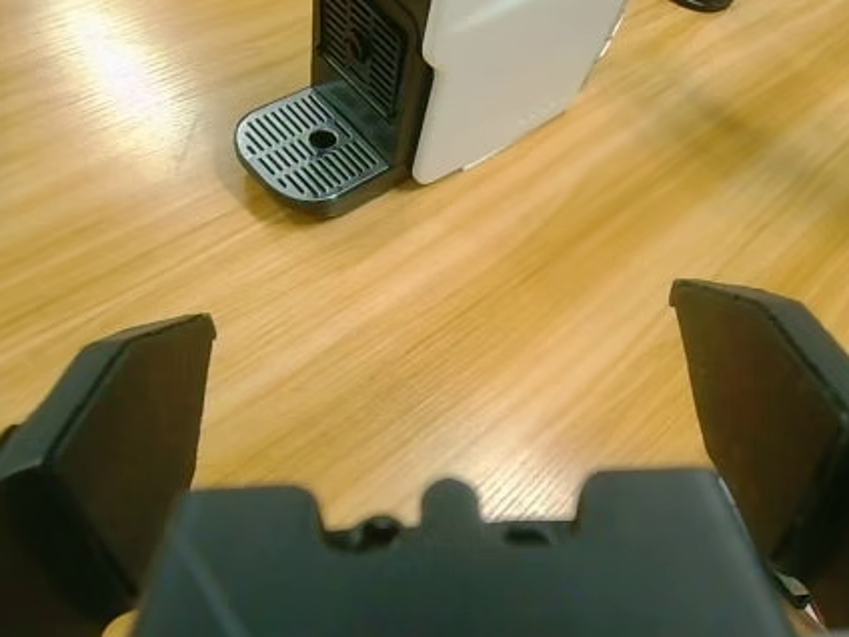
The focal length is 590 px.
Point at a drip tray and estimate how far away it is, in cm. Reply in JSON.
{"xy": [297, 145], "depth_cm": 38.1}
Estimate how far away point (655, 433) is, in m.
0.375
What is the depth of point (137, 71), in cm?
41.1
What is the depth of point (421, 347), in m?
0.365
